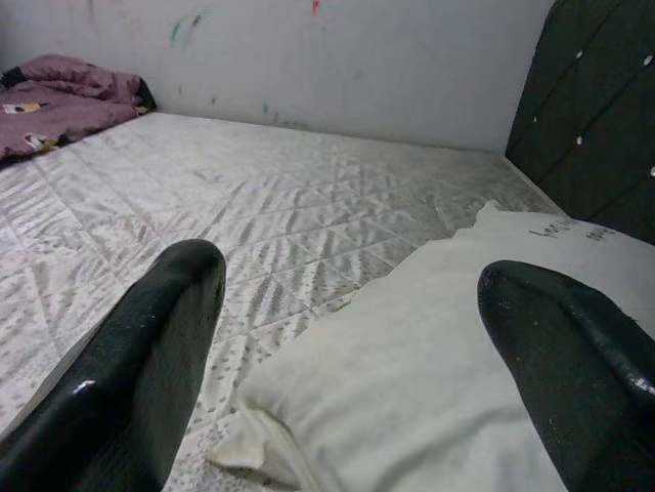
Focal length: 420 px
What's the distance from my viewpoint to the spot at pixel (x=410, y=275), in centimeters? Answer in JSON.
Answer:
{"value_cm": 42.8}
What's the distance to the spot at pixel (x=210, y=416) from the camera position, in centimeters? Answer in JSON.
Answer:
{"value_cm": 41.4}
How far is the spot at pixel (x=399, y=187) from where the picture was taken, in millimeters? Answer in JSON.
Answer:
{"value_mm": 1059}
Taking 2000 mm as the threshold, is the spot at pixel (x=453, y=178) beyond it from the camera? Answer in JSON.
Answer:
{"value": false}
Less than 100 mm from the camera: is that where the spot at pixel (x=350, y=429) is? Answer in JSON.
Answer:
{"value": false}
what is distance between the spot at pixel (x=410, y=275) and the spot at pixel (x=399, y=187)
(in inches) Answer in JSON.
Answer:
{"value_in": 26.1}
